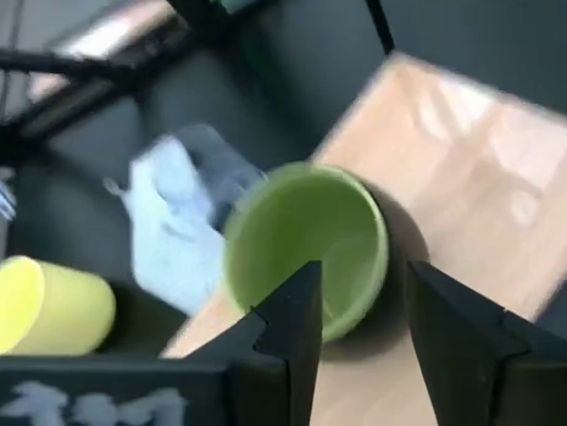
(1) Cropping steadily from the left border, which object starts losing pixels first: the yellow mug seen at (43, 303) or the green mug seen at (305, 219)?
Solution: the yellow mug
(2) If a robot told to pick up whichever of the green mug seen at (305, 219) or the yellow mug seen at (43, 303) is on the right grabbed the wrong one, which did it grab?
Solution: the yellow mug
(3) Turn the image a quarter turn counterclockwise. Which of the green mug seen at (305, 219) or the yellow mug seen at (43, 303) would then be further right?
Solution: the yellow mug
